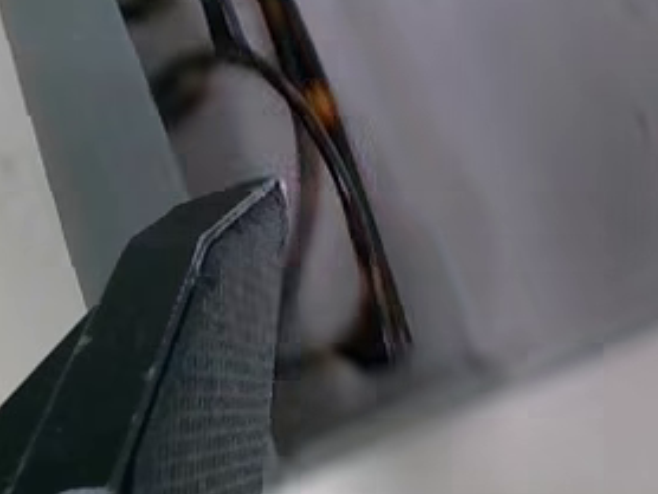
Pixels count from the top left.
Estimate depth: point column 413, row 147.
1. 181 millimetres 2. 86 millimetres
1

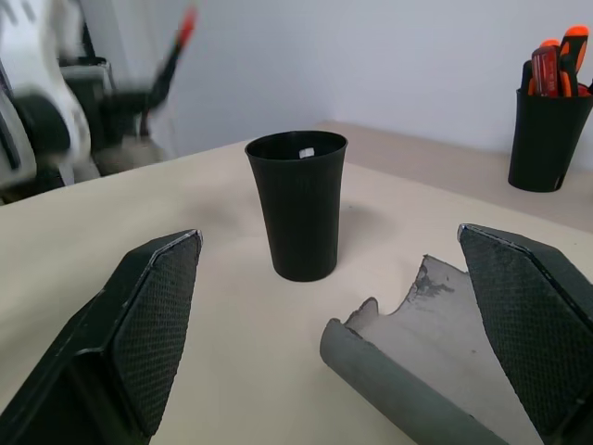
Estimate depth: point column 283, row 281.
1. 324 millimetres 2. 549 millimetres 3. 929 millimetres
1

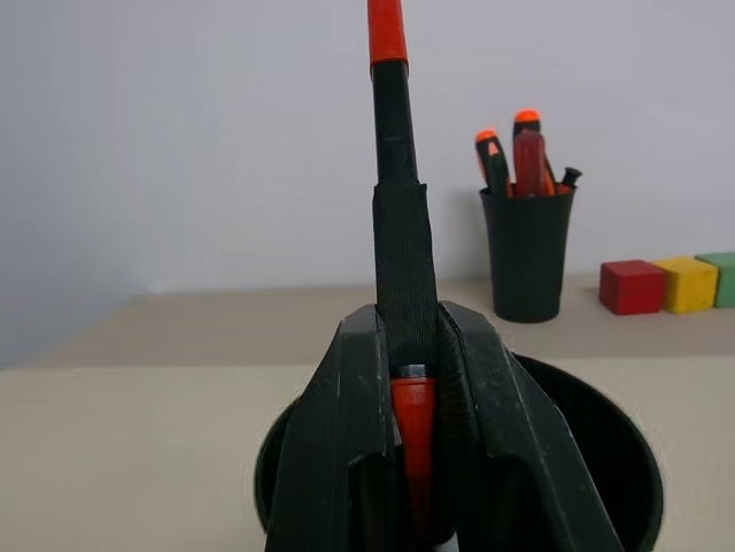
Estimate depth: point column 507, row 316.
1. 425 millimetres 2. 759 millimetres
1

